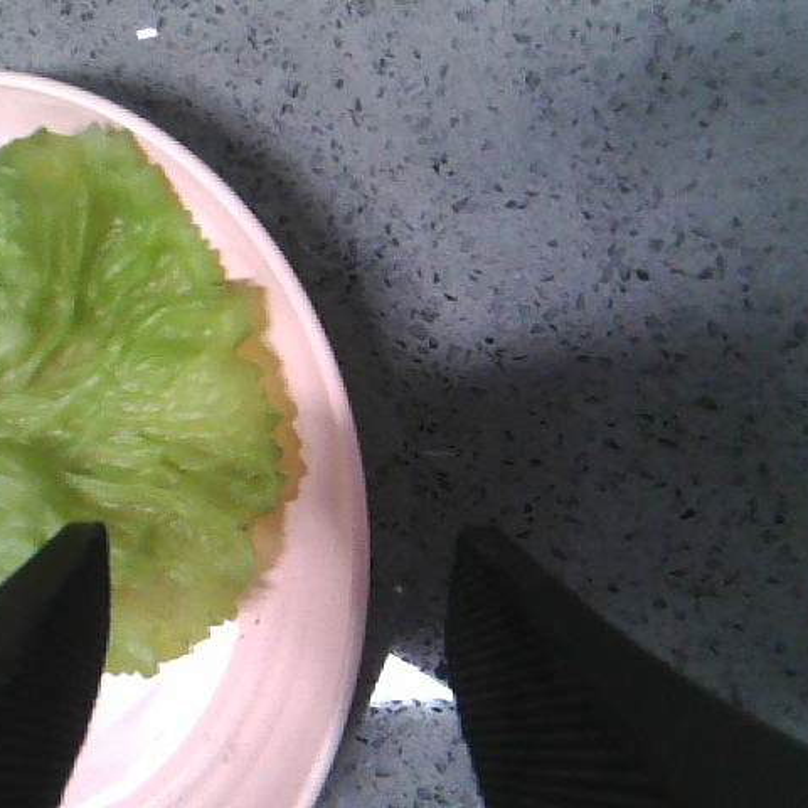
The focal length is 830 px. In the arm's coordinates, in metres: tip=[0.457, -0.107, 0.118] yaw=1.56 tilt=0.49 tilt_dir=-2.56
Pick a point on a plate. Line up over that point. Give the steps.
Plate: pixel (238, 724)
Where the gripper would land: (343, 542)
Error right in the picture ≈ -0.024 m
Error up in the picture ≈ -0.040 m
Picture right, in the arm's axes = (cos(yaw), sin(yaw)) = (cos(1.56), sin(1.56)) = (0.011, 1.000)
Picture up, in the arm's axes = (-sin(yaw), cos(yaw)) = (-1.000, 0.011)
Move = error right × picture right + error up × picture up = -0.024 × (0.011, 1.000) + (-0.040) × (-1.000, 0.011) = (0.040, -0.024) m
Goal = tip + move = (0.457, -0.107) + (0.040, -0.024) = (0.497, -0.131) m
Length of the move = √(0.040² + (-0.024)²) = 0.047 m
Already lined up (within 0.02 m)? 0.047 ≥ 0.02, so no
